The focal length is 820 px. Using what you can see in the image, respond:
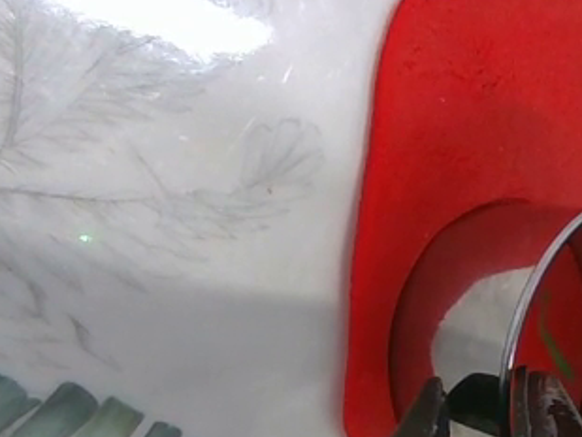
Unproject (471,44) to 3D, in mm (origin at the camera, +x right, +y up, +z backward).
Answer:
(38, 37, -173)

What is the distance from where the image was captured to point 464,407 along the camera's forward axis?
144 millimetres

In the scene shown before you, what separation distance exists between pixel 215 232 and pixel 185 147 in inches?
0.58

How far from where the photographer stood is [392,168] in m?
0.164

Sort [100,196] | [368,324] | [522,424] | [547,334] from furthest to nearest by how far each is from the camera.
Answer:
[547,334] → [368,324] → [100,196] → [522,424]

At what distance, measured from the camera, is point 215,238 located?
14.6 cm

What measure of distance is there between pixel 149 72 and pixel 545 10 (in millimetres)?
96

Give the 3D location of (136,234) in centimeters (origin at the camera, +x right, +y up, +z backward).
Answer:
(-2.3, -0.3, -13.9)

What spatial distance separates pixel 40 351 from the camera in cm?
13.2

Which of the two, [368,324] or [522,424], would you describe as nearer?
[522,424]

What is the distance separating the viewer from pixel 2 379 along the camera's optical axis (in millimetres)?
130

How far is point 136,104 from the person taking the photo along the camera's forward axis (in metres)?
0.138

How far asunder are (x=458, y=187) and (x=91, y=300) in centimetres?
7.8

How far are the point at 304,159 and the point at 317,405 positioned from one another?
47 millimetres

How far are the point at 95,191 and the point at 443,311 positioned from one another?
0.216 feet

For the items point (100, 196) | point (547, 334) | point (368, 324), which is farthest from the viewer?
point (547, 334)

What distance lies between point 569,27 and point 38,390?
0.454ft

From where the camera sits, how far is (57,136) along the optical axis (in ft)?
0.433

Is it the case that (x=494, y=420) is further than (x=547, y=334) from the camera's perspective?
No

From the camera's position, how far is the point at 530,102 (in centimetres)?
18.4

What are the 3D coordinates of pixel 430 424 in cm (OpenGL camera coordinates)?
(1.9, -2.9, -11.3)

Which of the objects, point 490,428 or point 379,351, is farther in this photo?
point 379,351

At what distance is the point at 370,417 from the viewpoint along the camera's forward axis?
0.164 m
